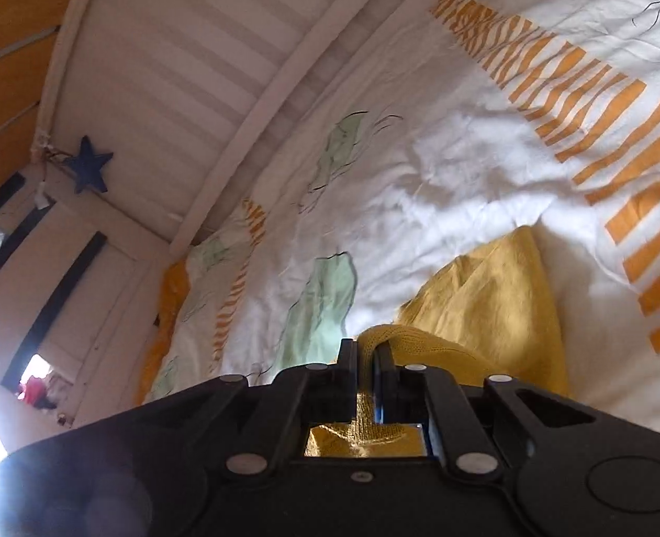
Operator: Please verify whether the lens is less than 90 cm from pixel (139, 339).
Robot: No
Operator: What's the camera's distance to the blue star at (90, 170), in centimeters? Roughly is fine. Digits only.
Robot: 130
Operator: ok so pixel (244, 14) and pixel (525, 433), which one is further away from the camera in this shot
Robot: pixel (244, 14)
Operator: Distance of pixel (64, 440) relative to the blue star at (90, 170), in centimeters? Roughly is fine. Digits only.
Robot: 159
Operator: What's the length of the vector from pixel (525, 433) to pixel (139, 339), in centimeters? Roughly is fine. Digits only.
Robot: 142
